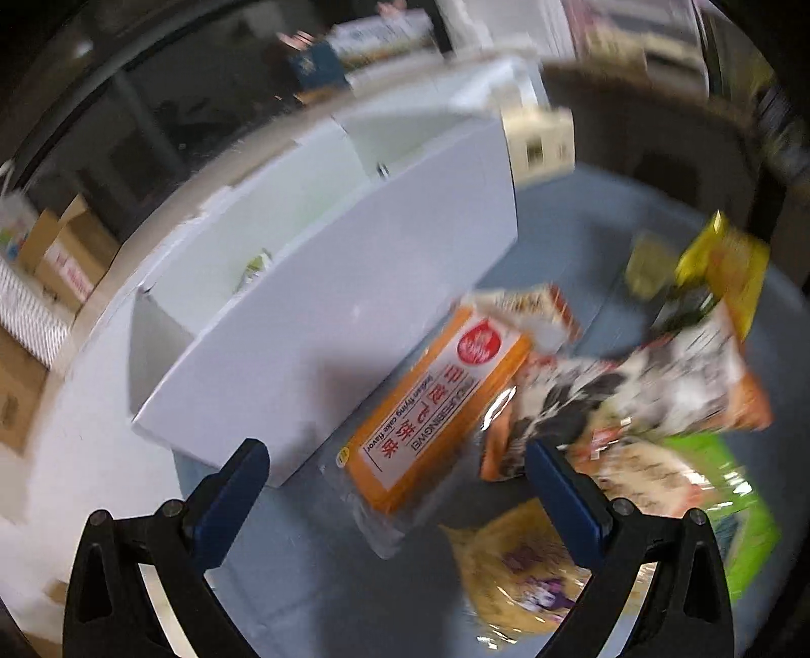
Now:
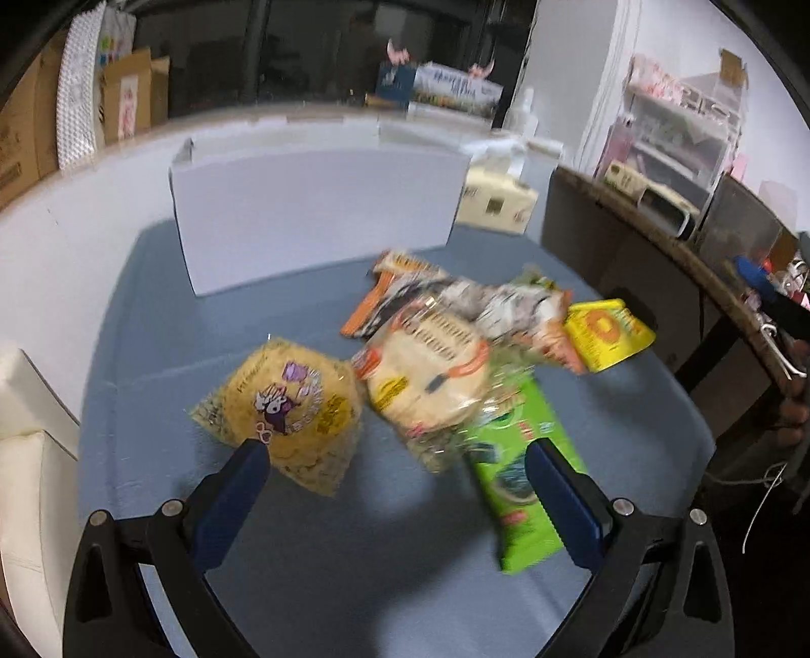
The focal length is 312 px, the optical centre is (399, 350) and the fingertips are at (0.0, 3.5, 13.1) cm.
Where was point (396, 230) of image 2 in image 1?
[459, 261]
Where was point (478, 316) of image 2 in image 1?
[663, 418]
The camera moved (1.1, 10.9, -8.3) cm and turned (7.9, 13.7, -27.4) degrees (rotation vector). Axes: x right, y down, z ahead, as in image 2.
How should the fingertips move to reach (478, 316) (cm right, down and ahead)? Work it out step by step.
In image 1: (663, 418)
Lens distortion: too large to triangulate
Estimated depth ≈ 19.3 cm
Right of the camera = (x − centre x) × depth / focal length = (478 − 399) × 19.3 / 312 = 4.9 cm
Down from the camera = (y − centre y) × depth / focal length = (316 − 350) × 19.3 / 312 = -2.1 cm
Offset = (right, down, depth) − fingertips = (4.9, -2.1, 19.3) − (0.0, 3.5, 13.1) = (4.9, -5.6, 6.2) cm
Between the fingers? no
